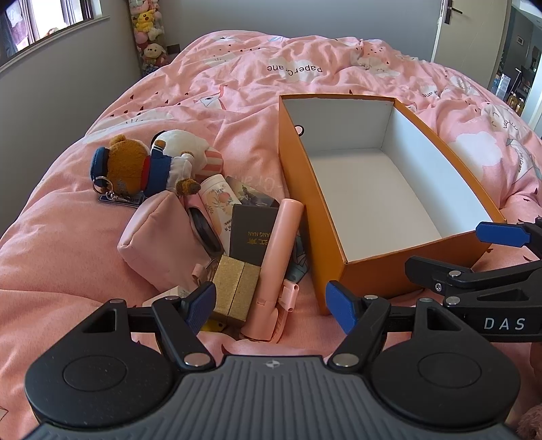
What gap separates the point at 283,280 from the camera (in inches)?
10.87

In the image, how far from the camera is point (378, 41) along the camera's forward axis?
35.19 inches

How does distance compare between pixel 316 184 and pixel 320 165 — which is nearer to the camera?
pixel 316 184

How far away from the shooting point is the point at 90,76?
3.849 ft

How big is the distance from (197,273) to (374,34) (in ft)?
7.298

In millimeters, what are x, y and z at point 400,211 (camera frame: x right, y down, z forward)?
(203, -24, 365)

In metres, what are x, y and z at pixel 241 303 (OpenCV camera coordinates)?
(-0.030, 0.074, 0.237)

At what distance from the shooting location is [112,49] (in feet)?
4.205

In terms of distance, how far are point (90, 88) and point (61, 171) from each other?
1.618m

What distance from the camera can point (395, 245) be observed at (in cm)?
32.8

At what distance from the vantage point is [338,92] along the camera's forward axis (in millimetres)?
583

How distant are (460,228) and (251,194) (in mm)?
302

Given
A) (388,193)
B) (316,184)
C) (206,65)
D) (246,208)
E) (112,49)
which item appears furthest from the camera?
(112,49)

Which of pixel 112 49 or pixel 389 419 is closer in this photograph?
pixel 389 419

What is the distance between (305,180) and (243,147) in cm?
18.7

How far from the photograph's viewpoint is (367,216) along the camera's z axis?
14.29 inches

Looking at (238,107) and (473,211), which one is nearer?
(473,211)

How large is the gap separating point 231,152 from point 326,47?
2.032ft

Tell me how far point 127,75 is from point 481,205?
7.714 ft

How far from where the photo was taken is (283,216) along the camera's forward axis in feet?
0.921

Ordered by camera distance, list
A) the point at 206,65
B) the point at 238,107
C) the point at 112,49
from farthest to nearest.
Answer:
the point at 112,49 > the point at 206,65 > the point at 238,107

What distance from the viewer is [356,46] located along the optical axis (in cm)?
73.8

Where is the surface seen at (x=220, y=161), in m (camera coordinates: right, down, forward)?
(-0.080, -0.099, 0.375)
